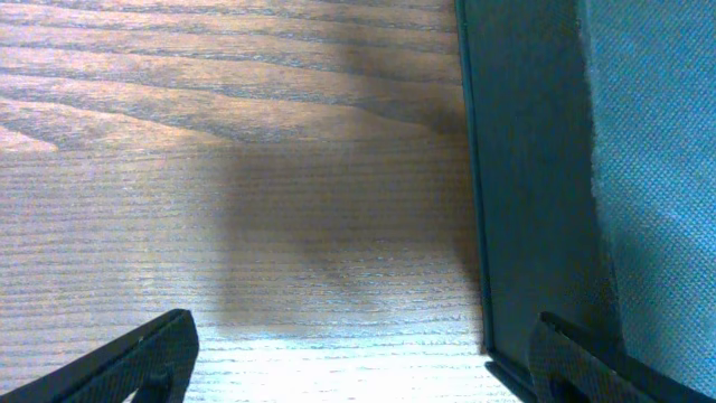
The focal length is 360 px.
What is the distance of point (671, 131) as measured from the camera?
0.08 meters

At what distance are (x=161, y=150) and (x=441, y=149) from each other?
12.0cm

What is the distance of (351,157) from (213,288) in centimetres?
7.9

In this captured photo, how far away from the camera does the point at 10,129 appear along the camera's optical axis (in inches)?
5.93

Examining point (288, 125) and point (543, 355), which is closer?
point (543, 355)

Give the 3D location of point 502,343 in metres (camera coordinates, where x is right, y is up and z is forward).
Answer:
(0.055, -0.054, 0.139)

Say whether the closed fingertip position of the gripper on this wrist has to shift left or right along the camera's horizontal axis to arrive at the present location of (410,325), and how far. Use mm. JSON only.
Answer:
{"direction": "right", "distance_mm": 22}

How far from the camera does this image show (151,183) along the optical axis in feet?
0.50

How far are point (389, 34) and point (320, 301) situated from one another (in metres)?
0.12

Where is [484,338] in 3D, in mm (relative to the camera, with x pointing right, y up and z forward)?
(52, -57, 152)

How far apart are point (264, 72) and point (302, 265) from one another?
0.09m

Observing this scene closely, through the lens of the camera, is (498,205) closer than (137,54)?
Yes

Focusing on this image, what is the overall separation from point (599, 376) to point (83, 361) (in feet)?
0.32

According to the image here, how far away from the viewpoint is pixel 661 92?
0.265 ft

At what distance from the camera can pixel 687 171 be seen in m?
0.08

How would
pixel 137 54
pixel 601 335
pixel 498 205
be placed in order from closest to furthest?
pixel 601 335 < pixel 498 205 < pixel 137 54

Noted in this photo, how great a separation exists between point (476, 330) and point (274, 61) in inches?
5.70

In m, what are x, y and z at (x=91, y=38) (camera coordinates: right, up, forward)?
(-0.117, 0.071, 0.156)

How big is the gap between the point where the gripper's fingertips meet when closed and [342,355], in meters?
0.06

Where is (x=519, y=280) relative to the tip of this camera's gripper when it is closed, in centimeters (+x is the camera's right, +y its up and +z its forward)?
(5.5, 0.7, 2.7)

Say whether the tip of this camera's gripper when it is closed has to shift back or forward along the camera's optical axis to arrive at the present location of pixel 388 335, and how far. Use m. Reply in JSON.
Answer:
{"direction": "forward", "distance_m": 0.055}

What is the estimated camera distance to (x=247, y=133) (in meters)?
0.16

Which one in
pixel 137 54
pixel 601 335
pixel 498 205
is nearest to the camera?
pixel 601 335

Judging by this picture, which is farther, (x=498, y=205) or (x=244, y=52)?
(x=244, y=52)

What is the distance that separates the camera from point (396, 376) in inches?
5.86

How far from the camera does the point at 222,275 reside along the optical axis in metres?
0.15

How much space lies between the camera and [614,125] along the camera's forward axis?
81mm
